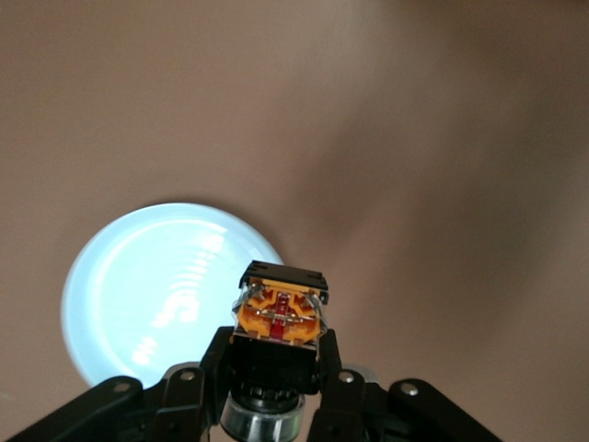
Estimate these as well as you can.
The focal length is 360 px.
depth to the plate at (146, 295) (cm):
29.8
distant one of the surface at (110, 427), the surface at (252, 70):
surface at (252, 70)
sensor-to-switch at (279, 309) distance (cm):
14.2
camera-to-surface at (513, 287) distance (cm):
33.0
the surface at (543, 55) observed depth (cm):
31.3
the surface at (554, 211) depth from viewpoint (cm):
32.6
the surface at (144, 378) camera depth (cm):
30.3
